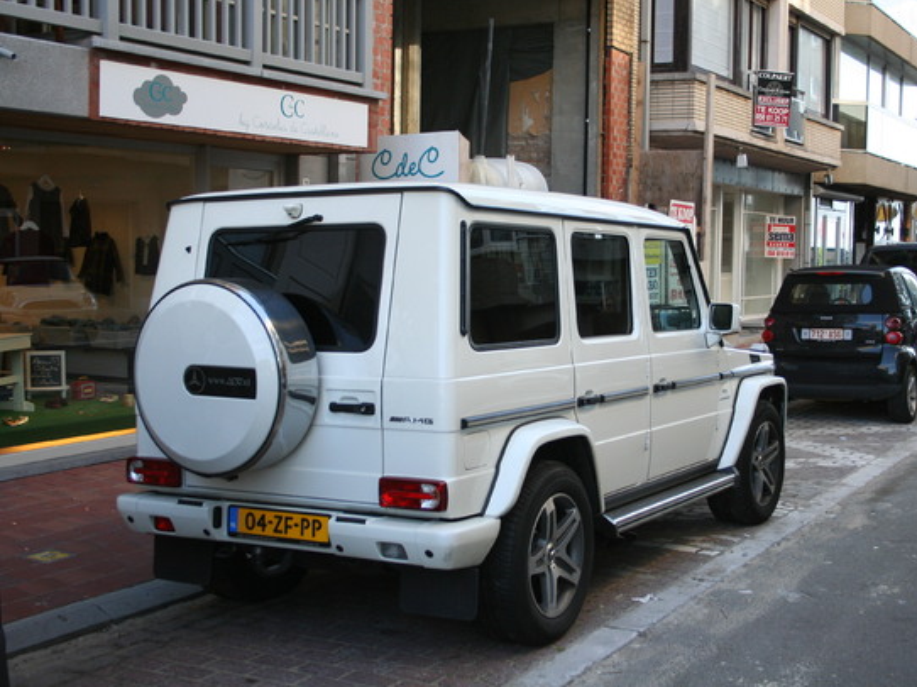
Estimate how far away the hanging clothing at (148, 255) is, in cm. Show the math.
Opposite edges: (148, 235), (146, 275)
True size ≈ 37.1 cm
Size in pixels = √((148 - 146)² + (275 - 235)²) = 40 px
Focal length ≈ 1090 px
Depth = focal length × true size / size in pixels = 1090 × 37.1 / 40 = 1011.0 cm
